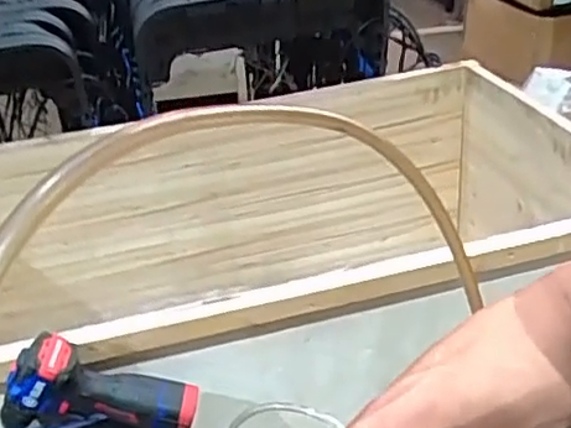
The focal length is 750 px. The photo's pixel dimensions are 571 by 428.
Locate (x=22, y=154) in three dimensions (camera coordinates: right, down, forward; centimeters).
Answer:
(-46.9, -10.7, 133.5)

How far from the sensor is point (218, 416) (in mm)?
1000

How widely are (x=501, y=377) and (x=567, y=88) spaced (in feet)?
3.72

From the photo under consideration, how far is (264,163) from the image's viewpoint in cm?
151.2

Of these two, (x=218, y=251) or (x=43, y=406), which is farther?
(x=218, y=251)

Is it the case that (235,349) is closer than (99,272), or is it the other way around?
(235,349)

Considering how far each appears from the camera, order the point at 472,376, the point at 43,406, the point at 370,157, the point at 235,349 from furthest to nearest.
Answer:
the point at 370,157
the point at 235,349
the point at 43,406
the point at 472,376

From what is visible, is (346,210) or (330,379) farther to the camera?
(346,210)

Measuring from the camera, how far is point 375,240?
1722mm

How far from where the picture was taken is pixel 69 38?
130.9 cm

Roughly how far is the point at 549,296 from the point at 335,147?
111.8 cm

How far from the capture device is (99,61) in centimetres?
138.0

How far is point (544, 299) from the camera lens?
42.2cm

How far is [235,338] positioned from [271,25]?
27.63 inches

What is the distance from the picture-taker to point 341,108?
1538 mm

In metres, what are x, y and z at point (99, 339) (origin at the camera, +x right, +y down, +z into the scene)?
(-0.215, 0.145, 0.876)

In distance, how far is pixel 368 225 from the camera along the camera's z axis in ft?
5.56

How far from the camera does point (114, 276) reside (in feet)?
5.13

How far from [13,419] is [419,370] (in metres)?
0.60

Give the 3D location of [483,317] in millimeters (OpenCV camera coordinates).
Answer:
(111, 58, 428)

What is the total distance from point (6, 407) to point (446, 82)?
3.630ft

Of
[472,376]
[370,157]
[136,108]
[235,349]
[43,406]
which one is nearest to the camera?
[472,376]

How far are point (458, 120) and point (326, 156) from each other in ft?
1.06
